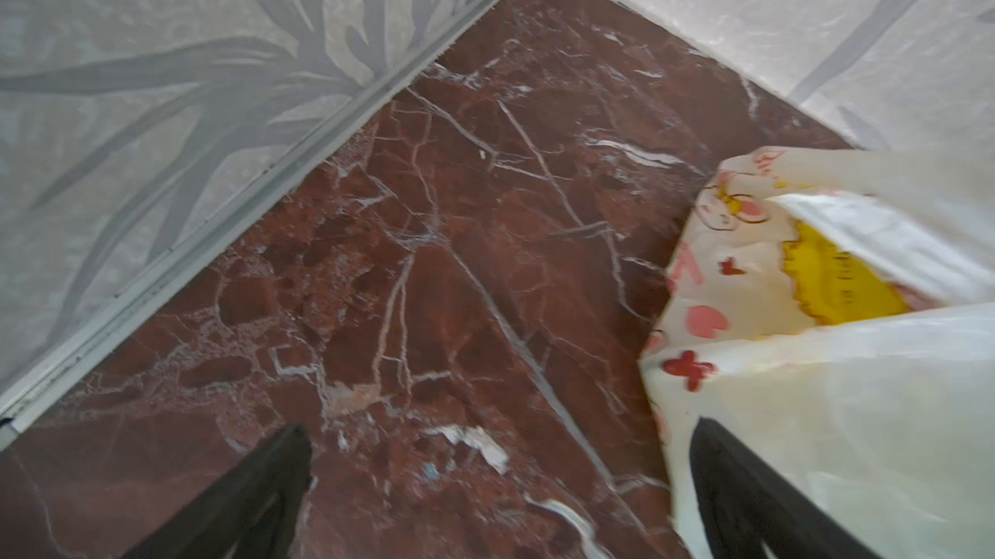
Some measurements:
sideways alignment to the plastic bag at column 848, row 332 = right 6 inches
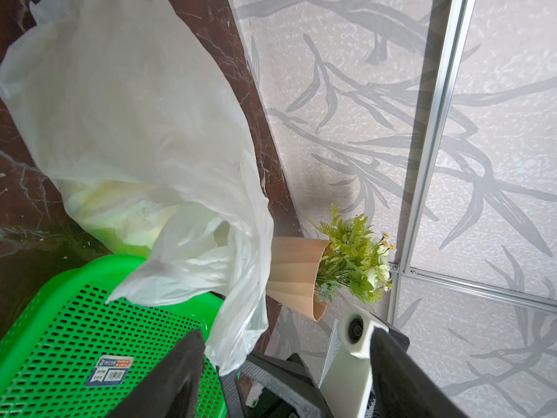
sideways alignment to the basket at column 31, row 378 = left 11 inches
